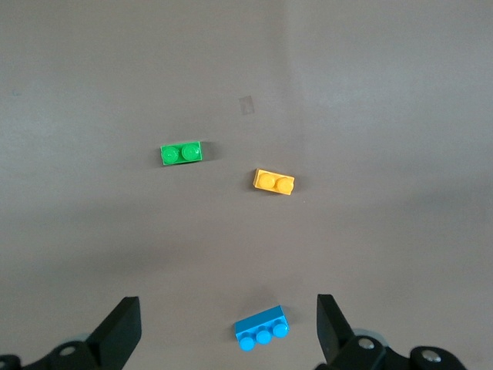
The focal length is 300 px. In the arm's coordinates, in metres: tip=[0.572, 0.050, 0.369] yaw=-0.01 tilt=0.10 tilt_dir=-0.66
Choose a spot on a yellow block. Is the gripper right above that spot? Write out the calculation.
Yellow block: at (273, 182)
Where the gripper would land: (226, 192)
Error right in the picture: about 0.077 m
Error up in the picture: about 0.022 m
Picture right, in the arm's axes = (cos(yaw), sin(yaw)) = (cos(-0.01), sin(-0.01)) = (1.000, -0.010)
Picture up, in the arm's axes = (-sin(yaw), cos(yaw)) = (0.010, 1.000)
Move = error right * picture right + error up * picture up = 0.077 * (1.000, -0.010) + 0.022 * (0.010, 1.000) = (0.077, 0.021) m
Goal = tip + move = (0.572, 0.050) + (0.077, 0.021) = (0.649, 0.071) m
Length of the move = sqrt(0.077^2 + 0.021^2) = 0.080 m
Lined up (within 0.02 m)? 0.080 >= 0.02, so no
